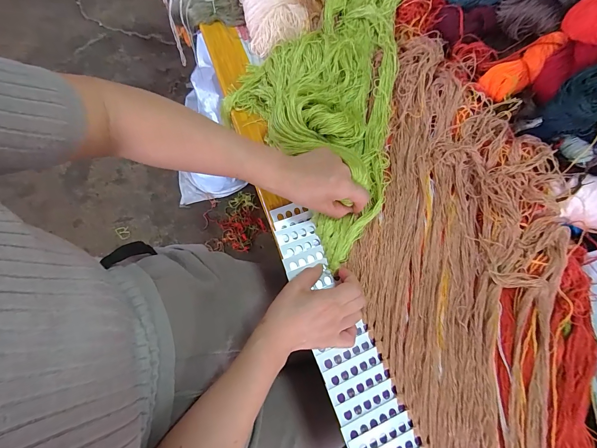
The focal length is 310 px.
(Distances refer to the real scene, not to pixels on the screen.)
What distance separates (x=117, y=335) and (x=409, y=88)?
1.643 feet

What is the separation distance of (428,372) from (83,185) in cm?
118.7

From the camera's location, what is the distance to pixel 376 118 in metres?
0.48

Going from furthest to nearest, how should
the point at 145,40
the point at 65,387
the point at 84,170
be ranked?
1. the point at 145,40
2. the point at 84,170
3. the point at 65,387

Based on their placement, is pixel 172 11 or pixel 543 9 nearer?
pixel 543 9

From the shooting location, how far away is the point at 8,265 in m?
0.20

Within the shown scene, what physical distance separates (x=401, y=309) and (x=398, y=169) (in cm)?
20.2

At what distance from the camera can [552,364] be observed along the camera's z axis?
37.9cm

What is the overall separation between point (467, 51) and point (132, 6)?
57.01 inches

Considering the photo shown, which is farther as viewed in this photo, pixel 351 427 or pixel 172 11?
pixel 172 11

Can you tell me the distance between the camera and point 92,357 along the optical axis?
23.1cm

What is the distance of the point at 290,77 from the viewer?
482 mm

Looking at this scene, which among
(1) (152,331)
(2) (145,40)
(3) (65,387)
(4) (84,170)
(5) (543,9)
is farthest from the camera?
(2) (145,40)

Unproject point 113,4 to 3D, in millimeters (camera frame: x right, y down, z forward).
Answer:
(-826, -980, 1363)

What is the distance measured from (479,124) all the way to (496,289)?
0.23 metres

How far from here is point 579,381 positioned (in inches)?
14.92

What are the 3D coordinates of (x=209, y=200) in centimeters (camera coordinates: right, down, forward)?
(-32.1, -8.5, 110.9)

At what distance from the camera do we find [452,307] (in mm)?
402

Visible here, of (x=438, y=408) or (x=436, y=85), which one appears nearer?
(x=438, y=408)

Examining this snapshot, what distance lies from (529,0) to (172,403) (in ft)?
2.18

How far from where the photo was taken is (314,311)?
0.35 metres

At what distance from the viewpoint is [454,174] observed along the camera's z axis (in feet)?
1.46

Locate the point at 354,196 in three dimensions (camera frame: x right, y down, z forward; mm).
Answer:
(73, -36, 399)
